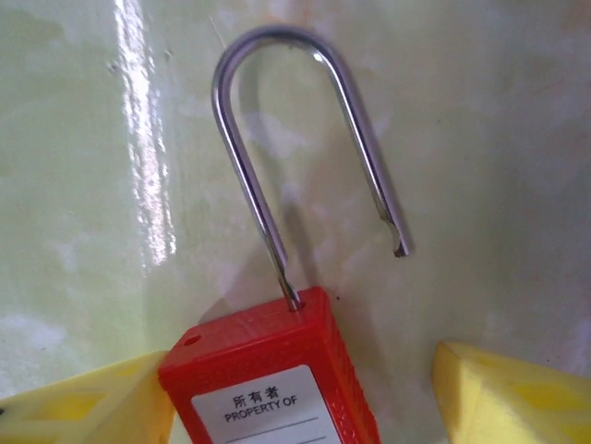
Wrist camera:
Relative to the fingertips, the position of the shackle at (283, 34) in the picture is higher.
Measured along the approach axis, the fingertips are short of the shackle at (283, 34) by 19 mm.
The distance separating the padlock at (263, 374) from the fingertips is 20 mm.
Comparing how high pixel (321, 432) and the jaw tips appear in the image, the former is lower.
